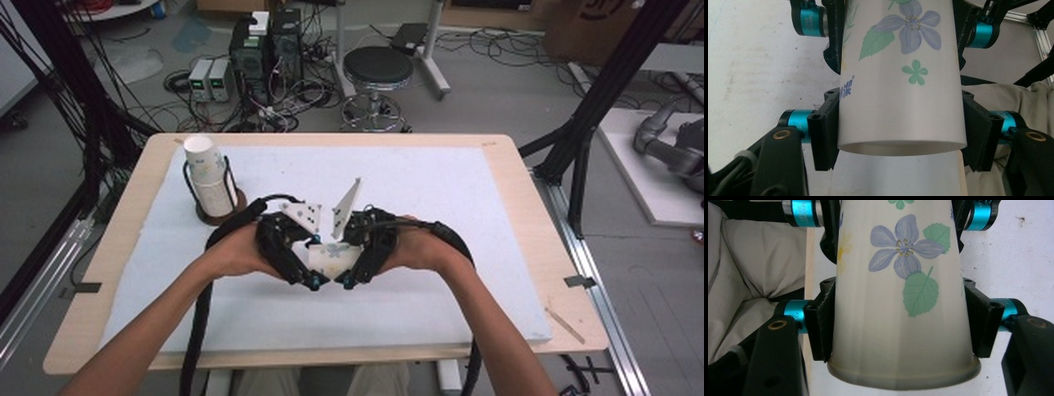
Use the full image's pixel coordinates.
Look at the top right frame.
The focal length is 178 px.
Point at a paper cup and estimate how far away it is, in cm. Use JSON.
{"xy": [904, 101], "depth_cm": 5.4}
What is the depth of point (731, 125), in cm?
18.4
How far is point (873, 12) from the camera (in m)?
0.061
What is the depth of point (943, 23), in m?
0.063
